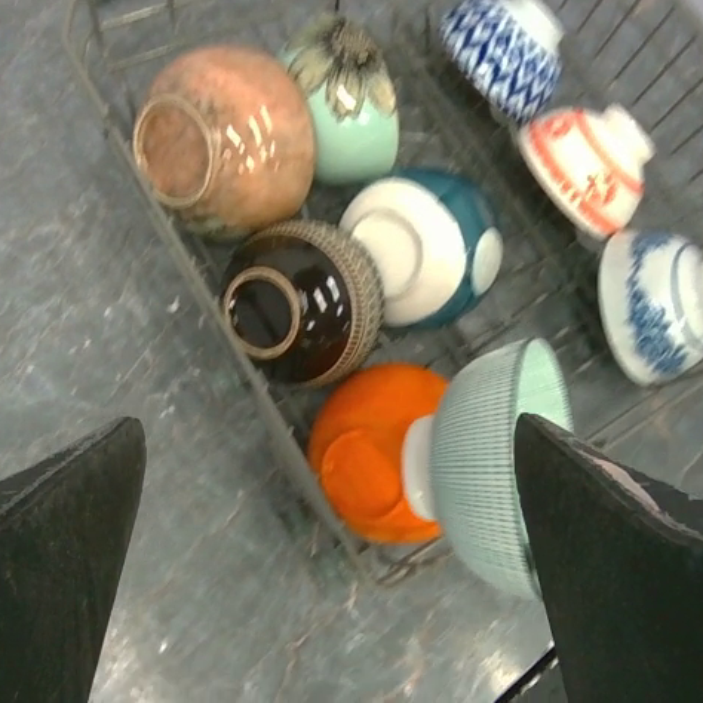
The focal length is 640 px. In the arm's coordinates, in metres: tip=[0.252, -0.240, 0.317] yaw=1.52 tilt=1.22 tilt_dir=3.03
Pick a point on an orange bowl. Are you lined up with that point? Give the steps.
Orange bowl: at (387, 395)
Where the gripper would land if lowered vertically: (257, 520)
Gap right in the picture ≈ 0.070 m
Gap up in the picture ≈ 0.066 m
Picture right, in the arm's axes = (cos(yaw), sin(yaw)) = (cos(1.52), sin(1.52)) = (0.051, 0.999)
Picture up, in the arm's axes = (-sin(yaw), cos(yaw)) = (-0.999, 0.051)
Move = gap right × picture right + gap up × picture up = 0.070 × (0.051, 0.999) + 0.066 × (-0.999, 0.051) = (-0.062, 0.073) m
Goal = tip + move = (0.252, -0.240) + (-0.062, 0.073) = (0.190, -0.167) m
Length of the move = √((-0.062)² + 0.073²) = 0.096 m
Lined up (within 0.02 m)? 0.096 ≥ 0.02, so no
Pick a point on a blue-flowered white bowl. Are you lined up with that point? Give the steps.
Blue-flowered white bowl: at (668, 291)
Where the gripper would land if lowered vertically: (257, 520)
Gap right in the picture ≈ 0.265 m
Gap up in the picture ≈ 0.145 m
Picture right, in the arm's axes = (cos(yaw), sin(yaw)) = (cos(1.52), sin(1.52)) = (0.051, 0.999)
Picture up, in the arm's axes = (-sin(yaw), cos(yaw)) = (-0.999, 0.051)
Move = gap right × picture right + gap up × picture up = 0.265 × (0.051, 0.999) + 0.145 × (-0.999, 0.051) = (-0.131, 0.272) m
Goal = tip + move = (0.252, -0.240) + (-0.131, 0.272) = (0.121, 0.032) m
Length of the move = √((-0.131)² + 0.272²) = 0.302 m
Lined up (within 0.02 m)? 0.302 ≥ 0.02, so no
